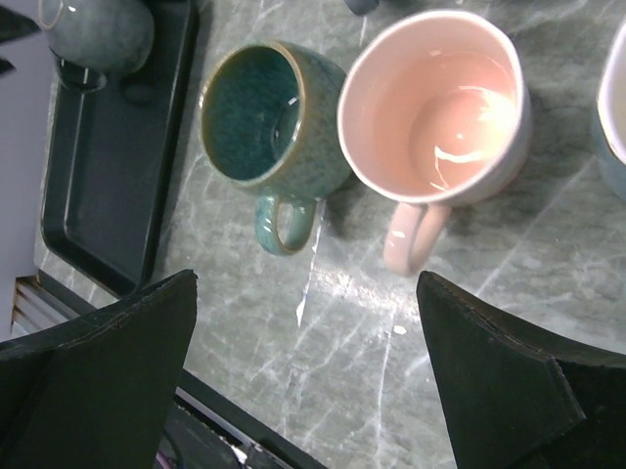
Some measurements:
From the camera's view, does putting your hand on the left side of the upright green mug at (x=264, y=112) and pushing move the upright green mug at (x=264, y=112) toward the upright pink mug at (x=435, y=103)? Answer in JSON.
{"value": "yes"}

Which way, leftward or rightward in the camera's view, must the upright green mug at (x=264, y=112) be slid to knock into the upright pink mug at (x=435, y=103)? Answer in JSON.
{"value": "rightward"}

